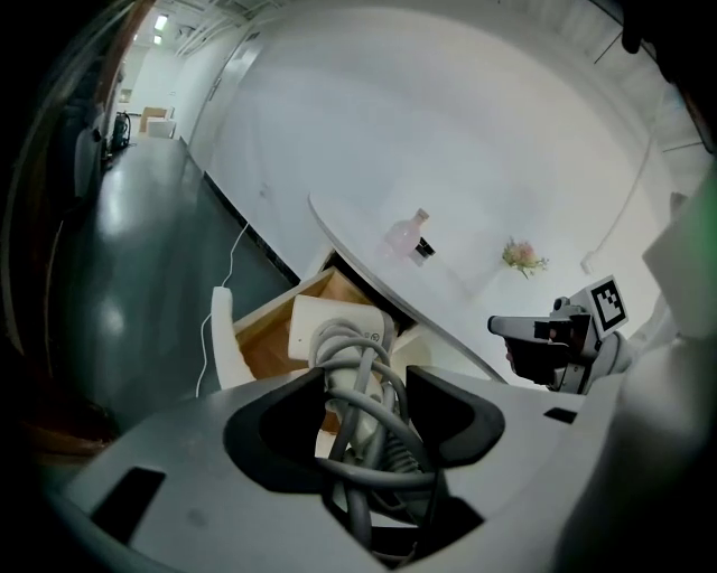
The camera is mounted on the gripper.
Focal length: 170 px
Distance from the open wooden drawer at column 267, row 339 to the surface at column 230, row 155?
1813 mm.

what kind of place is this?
an indoor room with white walls

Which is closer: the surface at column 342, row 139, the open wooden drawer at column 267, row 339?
The open wooden drawer at column 267, row 339.

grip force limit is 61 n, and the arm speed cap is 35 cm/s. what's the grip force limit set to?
61 n

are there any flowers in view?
yes, a small pinkish bunch

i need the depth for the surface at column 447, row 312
286 mm.

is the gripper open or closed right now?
it's partly open, with the gray cord between its jaws.

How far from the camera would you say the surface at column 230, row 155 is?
1070 mm.

